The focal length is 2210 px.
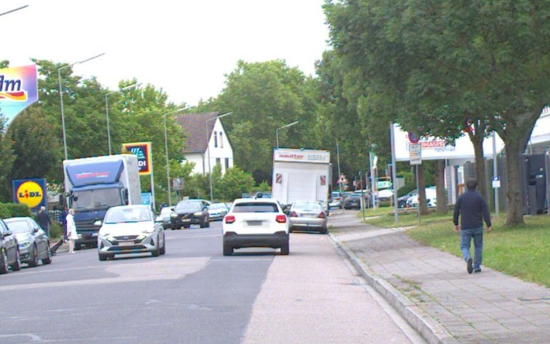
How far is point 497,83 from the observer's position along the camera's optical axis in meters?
59.7

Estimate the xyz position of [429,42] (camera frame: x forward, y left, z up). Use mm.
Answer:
(57866, -4046, 3373)

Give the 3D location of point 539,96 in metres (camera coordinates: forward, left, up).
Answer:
(62.64, -7.51, 2.11)

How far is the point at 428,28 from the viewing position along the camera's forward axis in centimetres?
5829

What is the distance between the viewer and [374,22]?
5963cm

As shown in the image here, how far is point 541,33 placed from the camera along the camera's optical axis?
188ft

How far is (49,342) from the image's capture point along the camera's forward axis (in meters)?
24.2

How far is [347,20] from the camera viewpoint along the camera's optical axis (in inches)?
2456

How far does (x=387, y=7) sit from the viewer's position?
59210 millimetres

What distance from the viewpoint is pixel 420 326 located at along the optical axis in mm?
26292

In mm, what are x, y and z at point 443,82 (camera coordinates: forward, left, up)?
(58045, -4430, 2352)

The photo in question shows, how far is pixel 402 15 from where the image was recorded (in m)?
58.7
